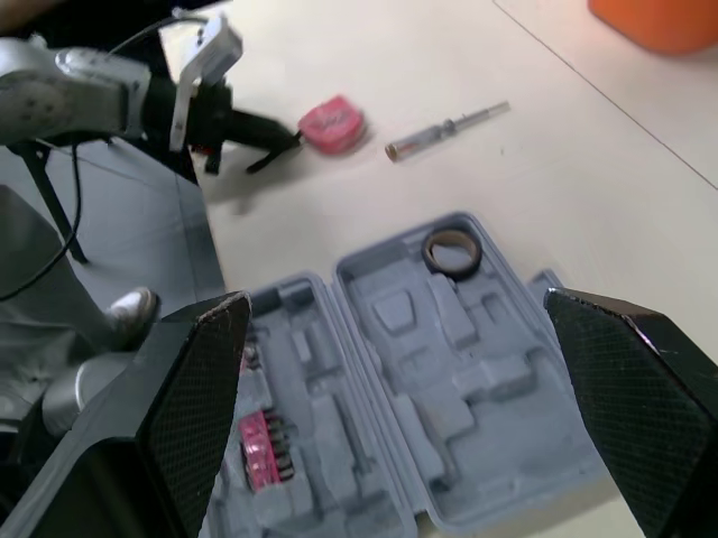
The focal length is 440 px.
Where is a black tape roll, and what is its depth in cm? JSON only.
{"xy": [442, 238], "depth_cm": 34.7}
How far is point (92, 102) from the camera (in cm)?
36.0
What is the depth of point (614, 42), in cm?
46.9
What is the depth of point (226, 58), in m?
0.363
